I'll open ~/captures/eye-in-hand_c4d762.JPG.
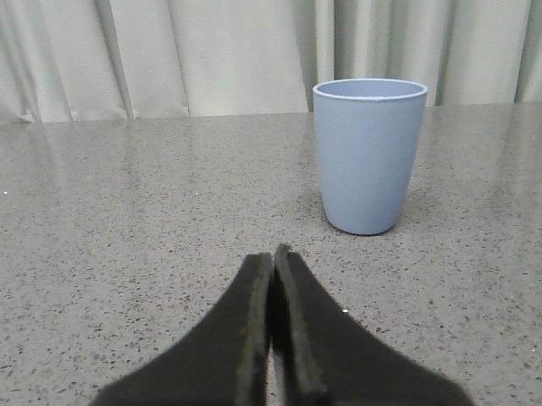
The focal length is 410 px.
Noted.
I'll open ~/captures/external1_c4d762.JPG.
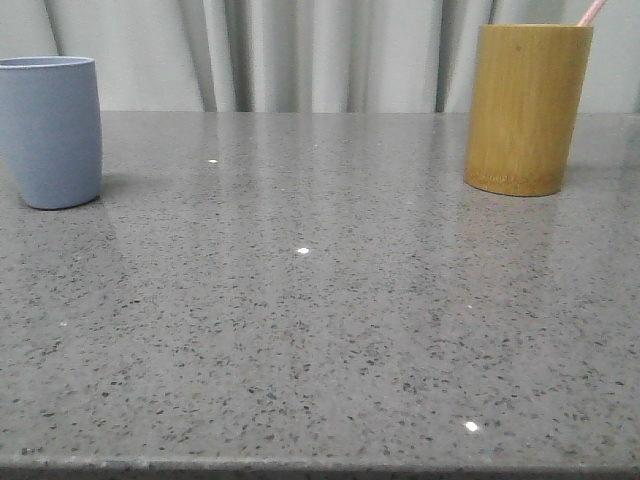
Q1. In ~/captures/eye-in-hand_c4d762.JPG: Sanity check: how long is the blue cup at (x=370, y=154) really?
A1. About 0.121 m.

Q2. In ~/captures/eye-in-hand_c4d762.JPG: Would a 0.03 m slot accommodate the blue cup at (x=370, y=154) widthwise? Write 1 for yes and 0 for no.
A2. 0

